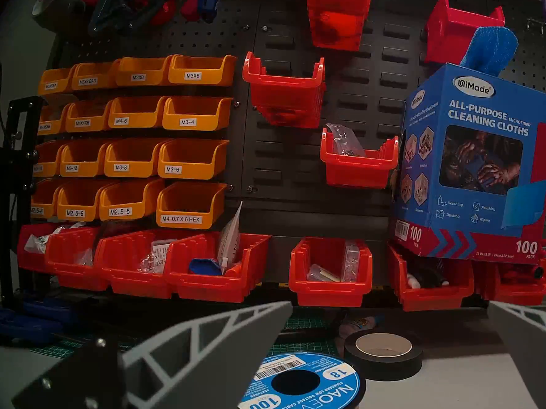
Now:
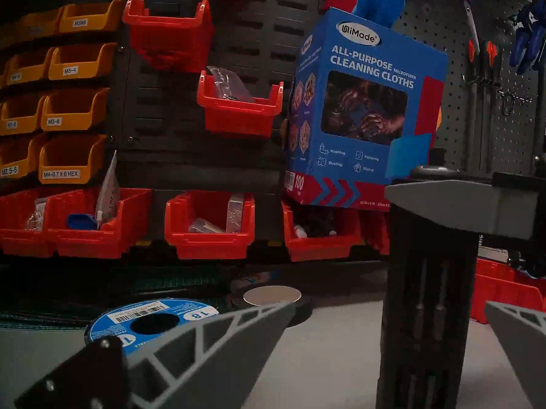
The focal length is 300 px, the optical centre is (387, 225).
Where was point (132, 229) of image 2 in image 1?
[254, 275]
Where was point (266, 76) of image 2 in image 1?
[373, 128]
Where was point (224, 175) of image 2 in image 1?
[334, 222]
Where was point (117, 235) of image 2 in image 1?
[243, 281]
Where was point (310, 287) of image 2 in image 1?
[416, 335]
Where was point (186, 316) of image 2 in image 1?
[325, 374]
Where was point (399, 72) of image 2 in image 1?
[514, 120]
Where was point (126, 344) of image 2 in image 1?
[273, 406]
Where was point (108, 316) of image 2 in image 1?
hidden
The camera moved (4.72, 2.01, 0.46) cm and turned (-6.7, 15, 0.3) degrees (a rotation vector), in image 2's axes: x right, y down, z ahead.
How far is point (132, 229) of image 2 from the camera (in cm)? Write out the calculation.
Same point in image 1: (254, 275)
Lens distortion: too large to triangulate
Depth ≈ 35.5 cm
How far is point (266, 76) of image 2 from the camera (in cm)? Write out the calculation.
Same point in image 1: (373, 128)
Lens distortion: too large to triangulate
Depth ≈ 50.2 cm
